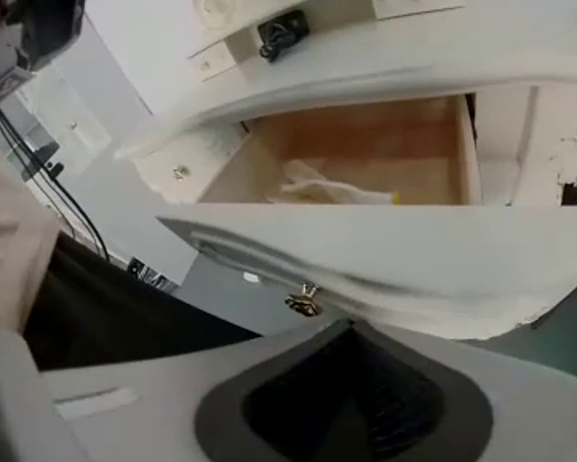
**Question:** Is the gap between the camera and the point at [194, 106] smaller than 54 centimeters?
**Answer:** Yes

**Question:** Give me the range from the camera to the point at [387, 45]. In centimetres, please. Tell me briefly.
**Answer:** Close to 22.8 centimeters.

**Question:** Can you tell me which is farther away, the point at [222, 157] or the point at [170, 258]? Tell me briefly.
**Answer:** That's the point at [170, 258].

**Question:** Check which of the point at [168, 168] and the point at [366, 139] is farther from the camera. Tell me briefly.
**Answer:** The point at [168, 168] is the farther one.

